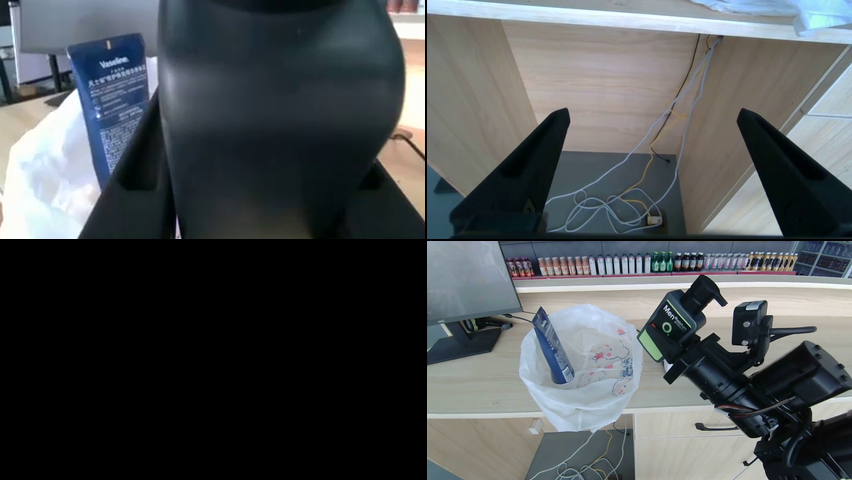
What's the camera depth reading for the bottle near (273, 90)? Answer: roughly 0.053 m
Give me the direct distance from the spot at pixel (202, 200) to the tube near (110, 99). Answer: roughly 0.287 m
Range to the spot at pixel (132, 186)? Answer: roughly 0.084 m
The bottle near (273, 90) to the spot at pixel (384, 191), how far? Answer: roughly 0.048 m
